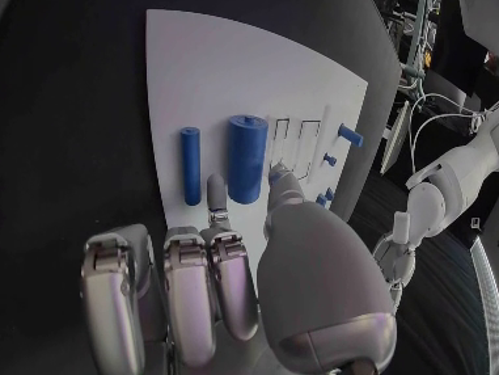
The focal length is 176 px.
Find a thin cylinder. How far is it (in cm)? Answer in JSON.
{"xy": [190, 164], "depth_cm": 12.1}
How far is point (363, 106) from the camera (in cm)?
34.2
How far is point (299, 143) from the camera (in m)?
0.213
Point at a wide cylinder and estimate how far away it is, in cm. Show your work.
Location: (248, 155)
Opposite edges: (229, 159), (264, 160)
Span in the image = √((264 - 229)² + (160 - 159)²) = 35 px
Real span ≈ 3.0 cm
Depth = focal length · real span / span in the image = 176 · 3.0 / 35 = 15.1 cm
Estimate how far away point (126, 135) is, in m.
0.093
